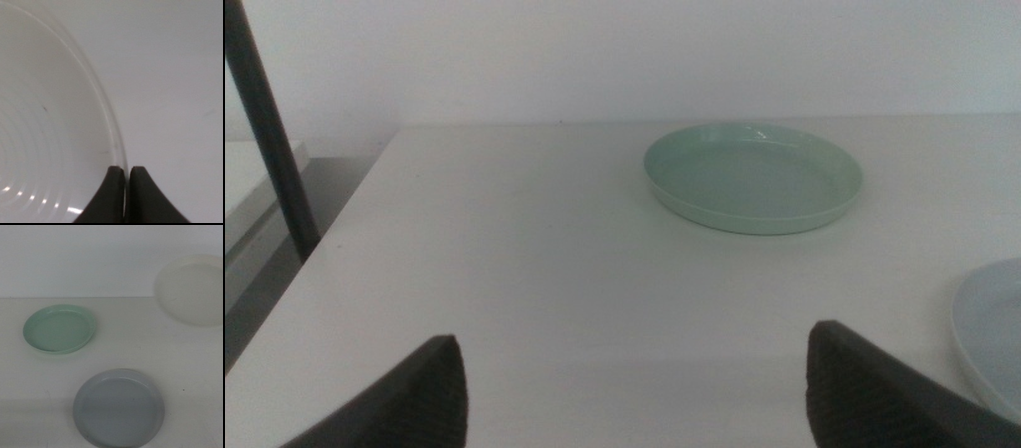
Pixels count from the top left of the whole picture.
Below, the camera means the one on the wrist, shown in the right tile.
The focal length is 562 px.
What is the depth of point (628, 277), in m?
0.39
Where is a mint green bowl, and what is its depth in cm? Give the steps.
Pixel: (754, 176)
Edge pixels: (649, 178), (862, 178)
Span in pixels = 862 - 649 = 213 px
Real span ≈ 18.0 cm
Distance = focal length · real span / span in pixels = 562 · 18.0 / 213 = 47.5 cm
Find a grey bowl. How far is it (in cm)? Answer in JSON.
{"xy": [990, 329], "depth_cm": 33.7}
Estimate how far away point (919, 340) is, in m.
0.33
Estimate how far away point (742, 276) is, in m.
0.39
